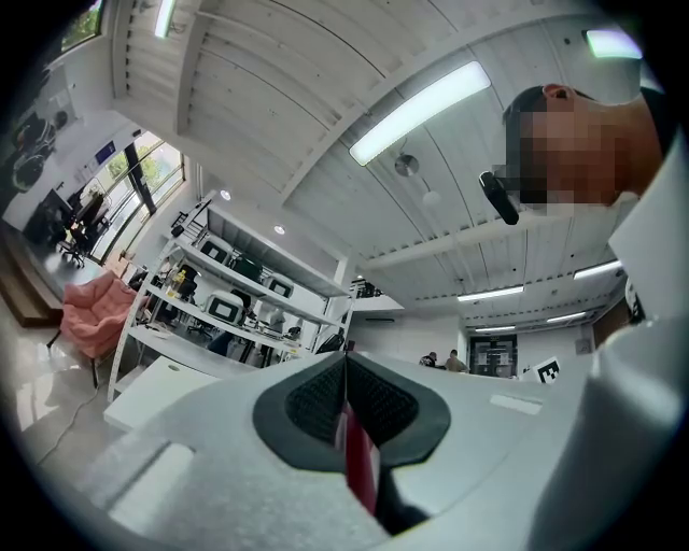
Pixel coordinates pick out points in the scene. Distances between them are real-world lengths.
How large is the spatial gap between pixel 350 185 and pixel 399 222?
2.875 feet

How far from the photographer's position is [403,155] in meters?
1.110

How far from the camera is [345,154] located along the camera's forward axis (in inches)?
62.10

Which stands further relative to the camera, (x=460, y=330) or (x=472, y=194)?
(x=460, y=330)

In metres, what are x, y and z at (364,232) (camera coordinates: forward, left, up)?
(2.644, -0.345, 0.673)

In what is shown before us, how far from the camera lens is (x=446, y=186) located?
156.0 centimetres

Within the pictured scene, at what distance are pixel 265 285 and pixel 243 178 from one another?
168.4 cm

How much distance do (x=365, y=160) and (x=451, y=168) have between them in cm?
97.3

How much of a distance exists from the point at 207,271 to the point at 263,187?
1.421m

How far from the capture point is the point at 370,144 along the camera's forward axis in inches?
43.95

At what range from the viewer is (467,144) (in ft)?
3.589

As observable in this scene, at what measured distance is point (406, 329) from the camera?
16.840ft

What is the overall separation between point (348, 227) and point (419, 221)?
43.93 inches

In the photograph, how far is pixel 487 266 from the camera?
2401 mm

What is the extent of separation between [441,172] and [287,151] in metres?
1.793

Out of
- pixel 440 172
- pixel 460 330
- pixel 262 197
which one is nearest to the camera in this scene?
pixel 440 172

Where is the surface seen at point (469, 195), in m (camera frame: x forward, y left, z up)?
(1.531, -1.492, 0.925)

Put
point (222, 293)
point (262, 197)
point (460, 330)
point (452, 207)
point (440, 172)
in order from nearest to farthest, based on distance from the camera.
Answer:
point (222, 293), point (440, 172), point (452, 207), point (262, 197), point (460, 330)

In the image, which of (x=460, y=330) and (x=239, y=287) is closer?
(x=239, y=287)

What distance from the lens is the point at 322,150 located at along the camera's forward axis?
139.2 cm

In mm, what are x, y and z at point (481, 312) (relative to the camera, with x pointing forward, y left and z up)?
(3926, -4111, -1172)

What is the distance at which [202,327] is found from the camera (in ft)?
10.928

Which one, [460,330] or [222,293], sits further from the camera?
[460,330]
